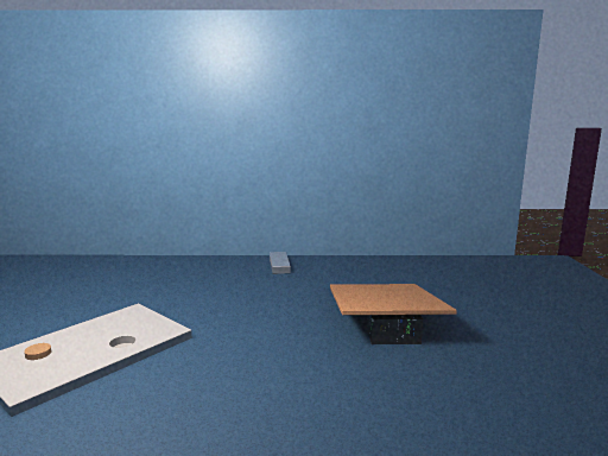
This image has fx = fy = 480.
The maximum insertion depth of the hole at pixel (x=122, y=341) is 1.0 cm.
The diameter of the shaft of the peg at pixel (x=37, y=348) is 2.6 cm.
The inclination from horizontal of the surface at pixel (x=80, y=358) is 0°.
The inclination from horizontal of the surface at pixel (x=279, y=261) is 2°.
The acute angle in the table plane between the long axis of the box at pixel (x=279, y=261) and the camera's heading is 7°.
